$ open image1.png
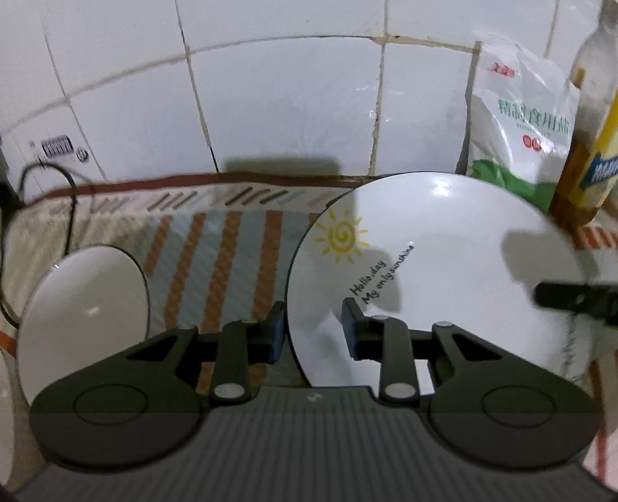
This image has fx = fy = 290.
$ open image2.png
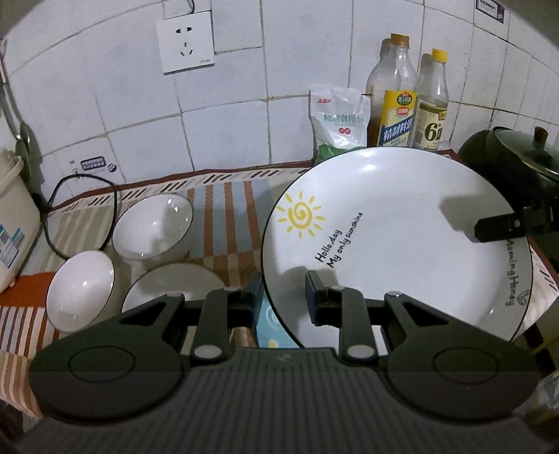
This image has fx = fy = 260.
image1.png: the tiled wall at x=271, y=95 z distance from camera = 208 millimetres
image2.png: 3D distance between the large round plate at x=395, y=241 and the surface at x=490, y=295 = 86 millimetres
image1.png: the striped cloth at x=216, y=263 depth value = 208 millimetres
